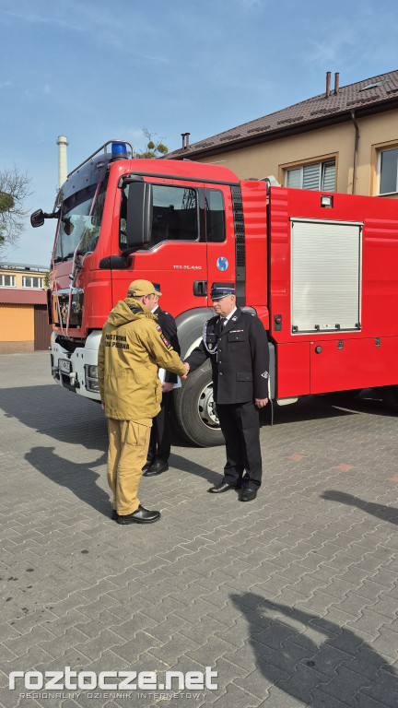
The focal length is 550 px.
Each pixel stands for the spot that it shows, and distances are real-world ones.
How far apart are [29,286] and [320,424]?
41496mm

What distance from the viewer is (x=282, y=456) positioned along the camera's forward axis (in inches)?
242

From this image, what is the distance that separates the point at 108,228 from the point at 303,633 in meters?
4.27

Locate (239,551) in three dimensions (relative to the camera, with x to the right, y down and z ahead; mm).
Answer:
(277, 1334, 3723)

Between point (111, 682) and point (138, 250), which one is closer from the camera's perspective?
point (111, 682)

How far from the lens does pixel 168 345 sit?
4.30 meters

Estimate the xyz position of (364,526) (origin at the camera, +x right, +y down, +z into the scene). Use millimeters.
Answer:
(1246, 1302, 4156)

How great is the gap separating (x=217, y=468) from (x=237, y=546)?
188 cm

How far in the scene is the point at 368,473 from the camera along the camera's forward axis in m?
5.47

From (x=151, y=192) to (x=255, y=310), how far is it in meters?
1.82

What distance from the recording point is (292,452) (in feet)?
20.8

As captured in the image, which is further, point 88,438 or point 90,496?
point 88,438

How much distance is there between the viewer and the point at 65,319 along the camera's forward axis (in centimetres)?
648

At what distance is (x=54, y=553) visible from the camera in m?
3.73

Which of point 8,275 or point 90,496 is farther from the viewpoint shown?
point 8,275

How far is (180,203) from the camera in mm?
6020

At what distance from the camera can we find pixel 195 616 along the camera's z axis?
9.66ft

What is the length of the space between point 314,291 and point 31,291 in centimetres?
1968

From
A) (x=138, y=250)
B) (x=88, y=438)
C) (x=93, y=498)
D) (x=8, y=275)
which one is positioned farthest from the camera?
(x=8, y=275)

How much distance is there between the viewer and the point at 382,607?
303 cm

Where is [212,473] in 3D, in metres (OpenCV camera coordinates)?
(0.13, 1.20, 5.53)

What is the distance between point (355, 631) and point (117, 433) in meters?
2.14

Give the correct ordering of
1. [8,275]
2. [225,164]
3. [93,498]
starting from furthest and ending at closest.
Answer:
1. [8,275]
2. [225,164]
3. [93,498]
